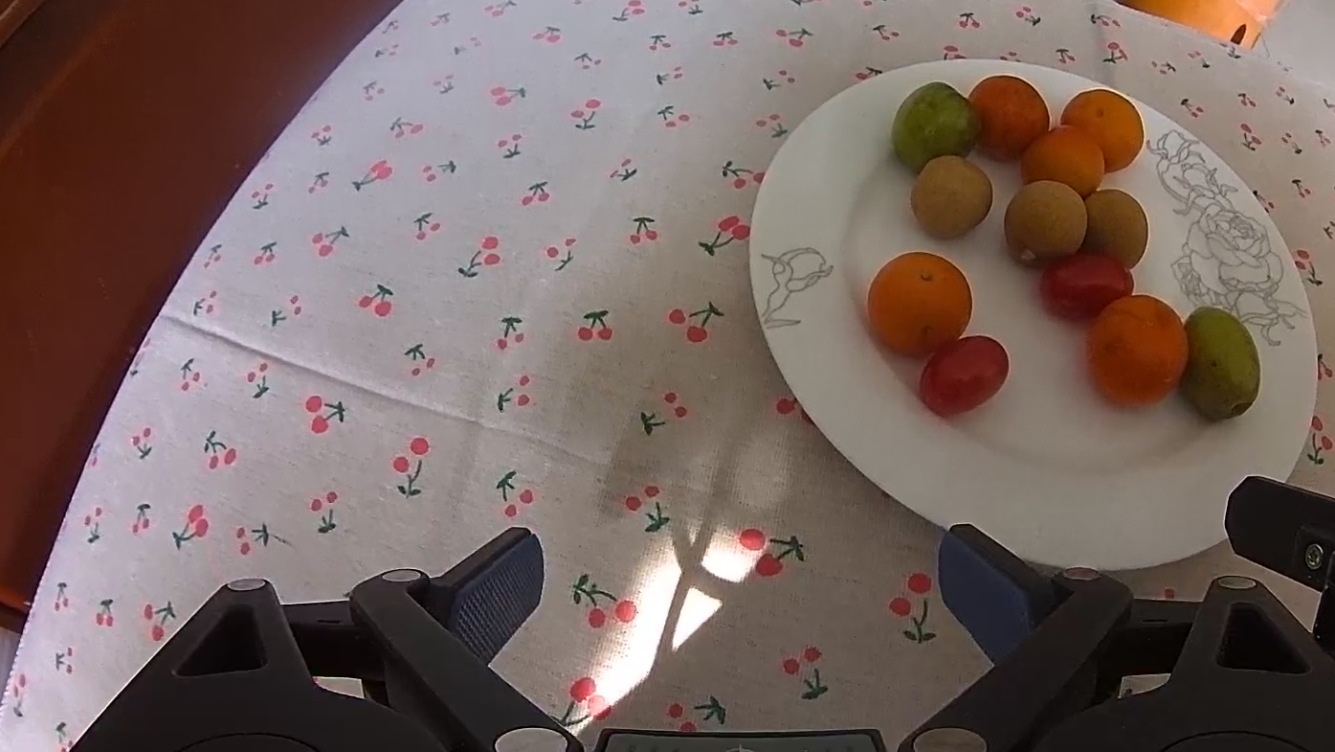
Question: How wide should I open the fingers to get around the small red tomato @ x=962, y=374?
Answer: ~2.0 centimetres

